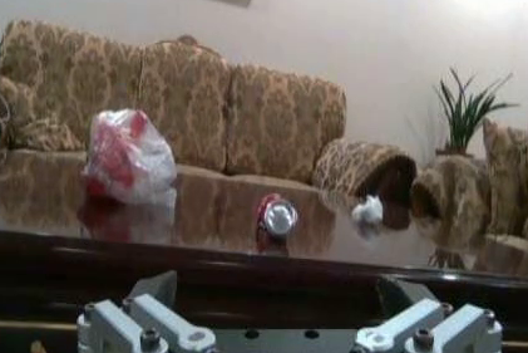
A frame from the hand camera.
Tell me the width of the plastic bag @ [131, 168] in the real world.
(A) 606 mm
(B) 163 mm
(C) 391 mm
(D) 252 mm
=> (B)
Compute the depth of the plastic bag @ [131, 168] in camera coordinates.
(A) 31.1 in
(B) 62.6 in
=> (A)
